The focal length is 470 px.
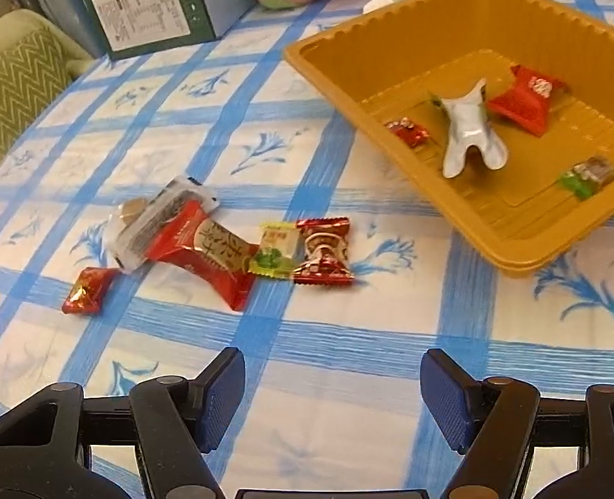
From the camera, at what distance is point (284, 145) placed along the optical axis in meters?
0.389

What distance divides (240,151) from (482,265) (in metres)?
0.228

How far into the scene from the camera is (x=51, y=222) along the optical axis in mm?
417

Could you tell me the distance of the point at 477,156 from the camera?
31.2 cm

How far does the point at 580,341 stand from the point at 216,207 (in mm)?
265

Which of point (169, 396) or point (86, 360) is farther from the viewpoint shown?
point (86, 360)

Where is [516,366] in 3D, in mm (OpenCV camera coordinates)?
(102, 58, 216)

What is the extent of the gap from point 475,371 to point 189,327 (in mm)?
170

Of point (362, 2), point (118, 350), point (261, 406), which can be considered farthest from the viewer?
point (362, 2)

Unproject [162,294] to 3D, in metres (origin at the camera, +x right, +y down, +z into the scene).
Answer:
(-0.098, 0.030, 0.316)

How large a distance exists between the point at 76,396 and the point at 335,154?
305 mm

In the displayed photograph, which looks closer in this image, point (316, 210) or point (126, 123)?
point (316, 210)

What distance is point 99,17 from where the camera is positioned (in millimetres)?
605

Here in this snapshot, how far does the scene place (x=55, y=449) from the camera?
0.210 feet

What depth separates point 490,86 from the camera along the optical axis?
1.195 ft

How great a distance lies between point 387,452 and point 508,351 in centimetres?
7.9

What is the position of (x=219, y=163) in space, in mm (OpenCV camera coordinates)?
(-74, -72, 397)

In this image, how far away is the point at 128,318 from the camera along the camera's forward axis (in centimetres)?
30.9

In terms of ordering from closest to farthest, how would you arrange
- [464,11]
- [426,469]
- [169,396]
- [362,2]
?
[169,396]
[426,469]
[464,11]
[362,2]

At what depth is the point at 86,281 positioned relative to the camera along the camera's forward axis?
320 millimetres

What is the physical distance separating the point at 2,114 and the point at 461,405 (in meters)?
1.369

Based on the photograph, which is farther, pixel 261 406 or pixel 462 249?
pixel 462 249

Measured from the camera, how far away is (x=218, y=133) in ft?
1.406
